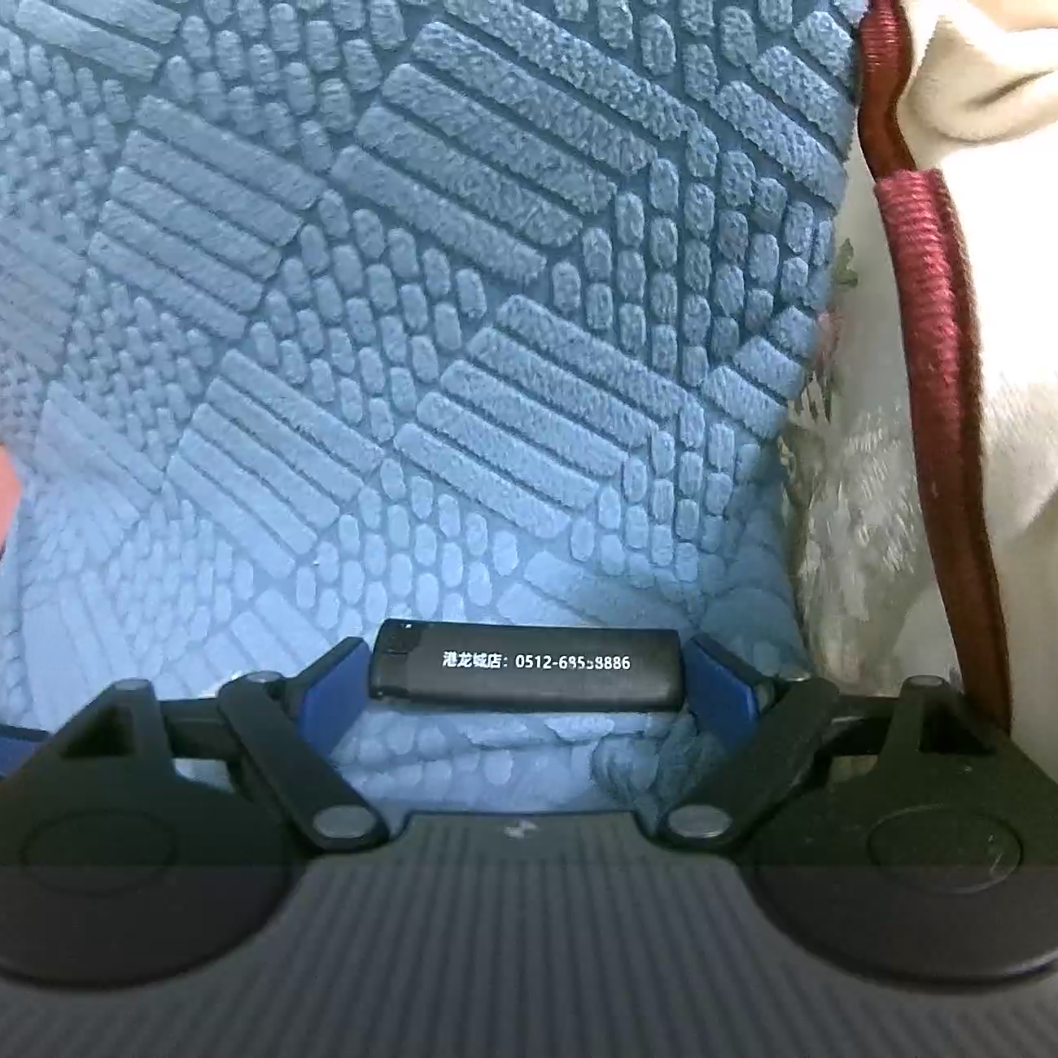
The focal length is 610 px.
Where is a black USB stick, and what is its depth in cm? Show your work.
Pixel: (430, 662)
Edge pixels: (371, 662), (682, 674)
Size in pixels = sqrt((682 - 371)**2 + (674 - 662)**2) = 311 px
Real size ~ 6.9 cm
Depth = focal length * real size / size in pixels = 610 * 6.9 / 311 = 13.5 cm
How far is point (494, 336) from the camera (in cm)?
17.5
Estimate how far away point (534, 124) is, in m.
0.129
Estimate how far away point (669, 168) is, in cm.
13.1
